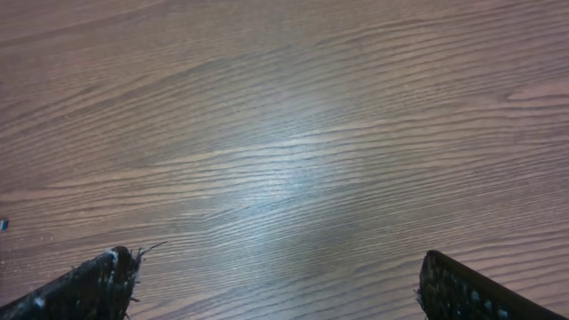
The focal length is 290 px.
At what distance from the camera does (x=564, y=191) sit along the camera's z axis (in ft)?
1.079

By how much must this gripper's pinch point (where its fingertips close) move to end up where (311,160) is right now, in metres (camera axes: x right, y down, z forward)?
(0.036, -0.033, 0.255)

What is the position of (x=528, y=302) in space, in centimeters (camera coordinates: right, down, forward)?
(5.3, 3.1, 6.1)

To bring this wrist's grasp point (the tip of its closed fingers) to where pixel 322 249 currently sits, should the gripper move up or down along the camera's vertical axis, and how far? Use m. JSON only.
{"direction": "down", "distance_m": 0.070}

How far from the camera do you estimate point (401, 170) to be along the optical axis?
34.3 centimetres

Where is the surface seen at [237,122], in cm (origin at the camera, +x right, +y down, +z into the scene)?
(-5.5, -4.6, 36.2)

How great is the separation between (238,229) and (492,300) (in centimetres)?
30.0

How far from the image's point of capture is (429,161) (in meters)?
0.343

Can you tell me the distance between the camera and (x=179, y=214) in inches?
13.72

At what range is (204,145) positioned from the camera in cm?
36.0

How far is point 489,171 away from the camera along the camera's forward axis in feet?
1.106

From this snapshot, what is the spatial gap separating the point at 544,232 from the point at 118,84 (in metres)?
0.547

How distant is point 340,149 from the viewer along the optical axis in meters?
0.350

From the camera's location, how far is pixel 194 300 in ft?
1.093

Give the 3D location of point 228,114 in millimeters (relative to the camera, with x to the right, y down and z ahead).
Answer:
(-67, -56, 364)

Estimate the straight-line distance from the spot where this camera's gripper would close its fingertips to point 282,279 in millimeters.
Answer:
259

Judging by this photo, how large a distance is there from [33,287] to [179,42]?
35.3 cm

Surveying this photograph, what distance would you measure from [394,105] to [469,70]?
0.105 metres

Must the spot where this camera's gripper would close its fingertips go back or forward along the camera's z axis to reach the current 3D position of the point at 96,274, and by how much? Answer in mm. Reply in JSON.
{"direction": "back", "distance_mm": 21}

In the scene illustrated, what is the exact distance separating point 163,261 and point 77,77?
10.60 inches

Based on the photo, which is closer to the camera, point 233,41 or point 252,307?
point 252,307

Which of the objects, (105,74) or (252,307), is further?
(105,74)

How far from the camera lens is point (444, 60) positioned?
14.17 inches

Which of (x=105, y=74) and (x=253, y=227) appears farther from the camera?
(x=105, y=74)

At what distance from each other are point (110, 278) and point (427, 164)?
34.4cm
